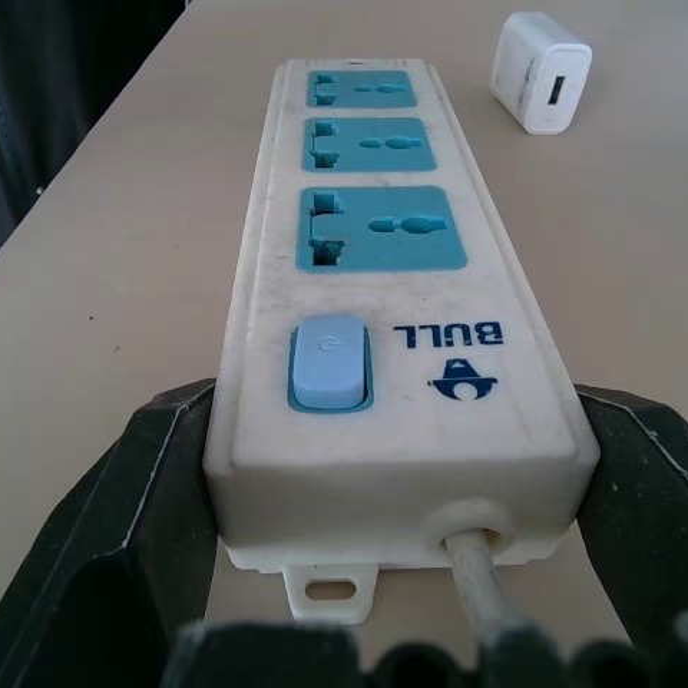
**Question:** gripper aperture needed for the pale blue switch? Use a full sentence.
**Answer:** The pale blue switch measures 0.011 m across.

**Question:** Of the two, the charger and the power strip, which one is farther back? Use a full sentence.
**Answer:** Looking at the charger and the power strip, the one further back is the charger.

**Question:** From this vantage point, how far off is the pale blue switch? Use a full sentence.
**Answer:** The pale blue switch is at a depth of 0.083 m.

